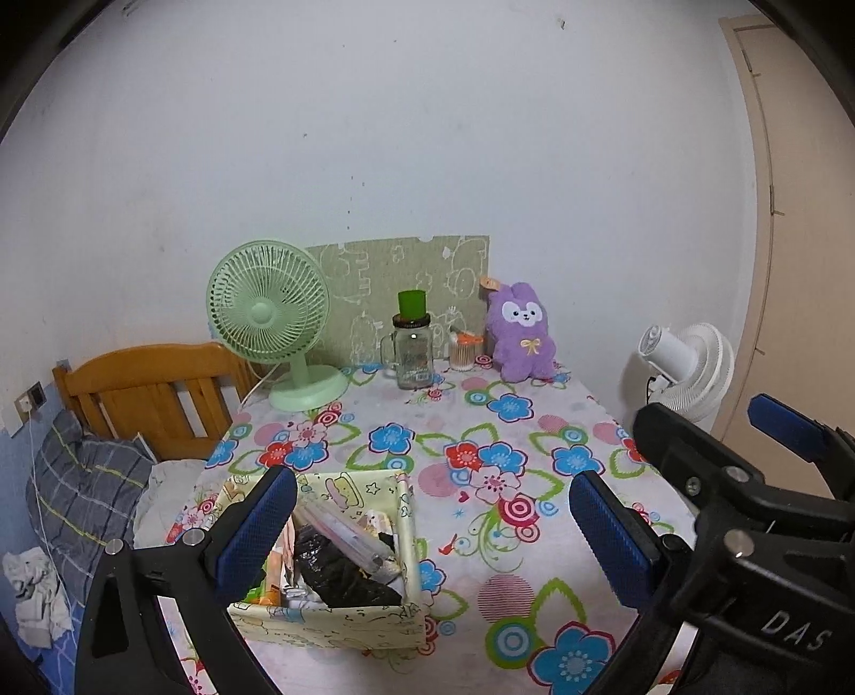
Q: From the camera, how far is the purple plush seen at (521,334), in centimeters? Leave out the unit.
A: 64.7
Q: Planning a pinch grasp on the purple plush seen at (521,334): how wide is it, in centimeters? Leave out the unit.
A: 14.0
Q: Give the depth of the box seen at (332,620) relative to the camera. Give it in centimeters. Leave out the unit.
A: 17.6
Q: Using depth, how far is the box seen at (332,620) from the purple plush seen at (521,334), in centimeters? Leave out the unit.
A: 59.2
